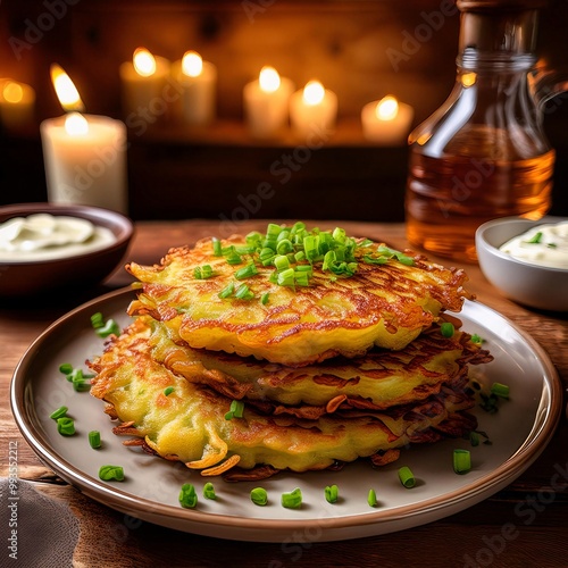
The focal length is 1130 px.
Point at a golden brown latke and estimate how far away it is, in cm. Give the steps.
Location: (253, 432)
Edges: (93, 394), (472, 428)
Span in the image = √((472 - 93)² + (428 - 394)²) = 381 px
True span ≈ 15.4 cm
Depth = focal length × true span / span in the image = 1130 × 15.4 / 381 = 45.7 cm
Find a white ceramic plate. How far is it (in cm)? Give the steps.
Location: (316, 512)
Edges: (25, 435), (539, 453)
Span in the image = √((539 - 25)² + (453 - 435)²) = 514 px
True span ≈ 20.4 cm
Depth = focal length × true span / span in the image = 1130 × 20.4 / 514 = 44.8 cm
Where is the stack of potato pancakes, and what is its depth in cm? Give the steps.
Location: (287, 356)
Edges: (90, 362), (478, 345)
Span in the image = √((478 - 90)² + (362 - 345)²) = 388 px
True span ≈ 16.0 cm
Depth = focal length × true span / span in the image = 1130 × 16.0 / 388 = 46.6 cm
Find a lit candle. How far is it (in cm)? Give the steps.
Location: (83, 153)
Edges: (53, 66), (102, 207)
Span in the image = √((102 - 53)² + (207 - 66)²) = 149 px
True span ≈ 11.2 cm
Depth = focal length × true span / span in the image = 1130 × 11.2 / 149 = 84.9 cm
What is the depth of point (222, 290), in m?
0.481
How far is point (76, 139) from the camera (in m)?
0.841
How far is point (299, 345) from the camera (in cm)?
44.8
